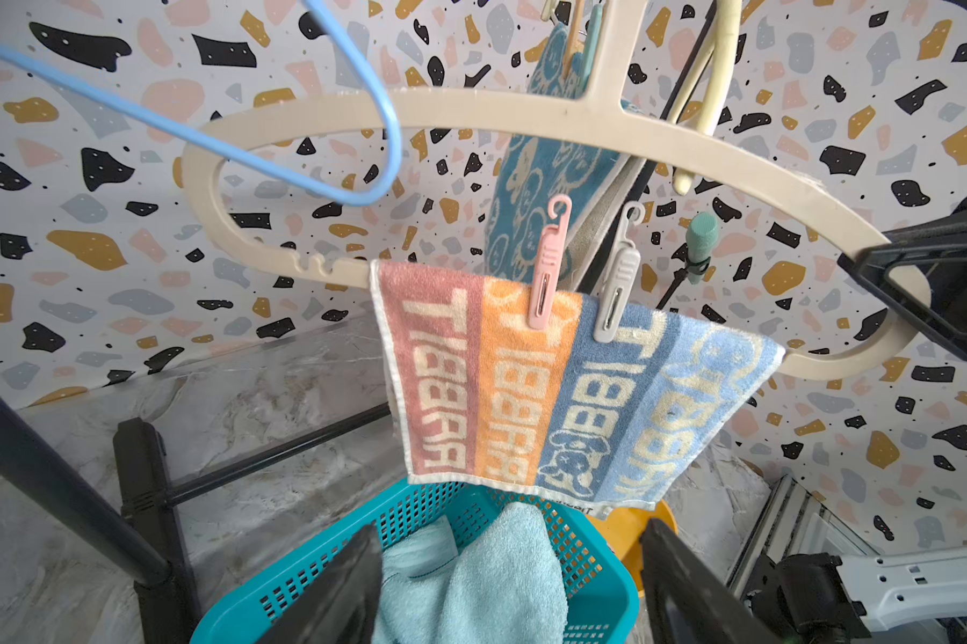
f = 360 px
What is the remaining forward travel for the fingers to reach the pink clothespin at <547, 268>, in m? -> 0.144 m
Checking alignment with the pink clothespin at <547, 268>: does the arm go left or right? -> right
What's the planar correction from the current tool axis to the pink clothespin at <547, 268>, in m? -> right: 0.022 m, up: 0.024 m
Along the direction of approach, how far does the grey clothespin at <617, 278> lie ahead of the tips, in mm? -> 142 mm
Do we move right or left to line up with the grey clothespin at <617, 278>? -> right
